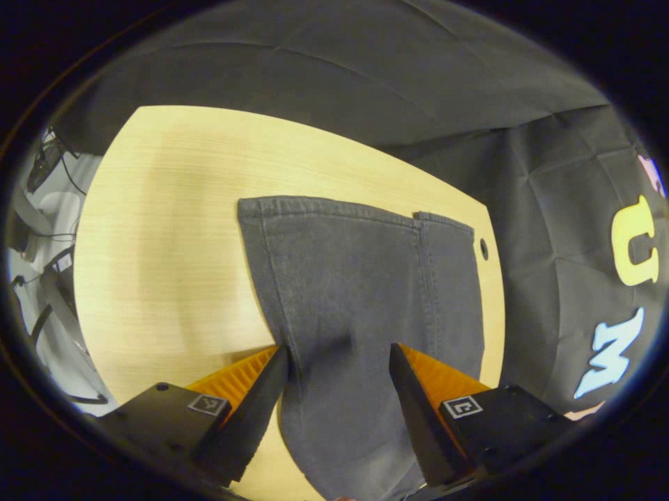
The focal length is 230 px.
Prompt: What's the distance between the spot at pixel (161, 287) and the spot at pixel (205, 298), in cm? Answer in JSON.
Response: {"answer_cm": 3.1}

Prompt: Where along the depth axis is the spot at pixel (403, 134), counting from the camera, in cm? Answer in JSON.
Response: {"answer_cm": 87.8}

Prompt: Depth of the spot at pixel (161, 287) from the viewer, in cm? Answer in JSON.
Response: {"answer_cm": 10.4}

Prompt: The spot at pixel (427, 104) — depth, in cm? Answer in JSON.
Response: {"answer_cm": 65.0}

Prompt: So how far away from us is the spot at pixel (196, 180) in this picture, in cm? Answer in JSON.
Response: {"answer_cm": 13.1}

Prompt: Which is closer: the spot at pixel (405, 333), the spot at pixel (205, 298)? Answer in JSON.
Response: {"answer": "spot at pixel (205, 298)"}

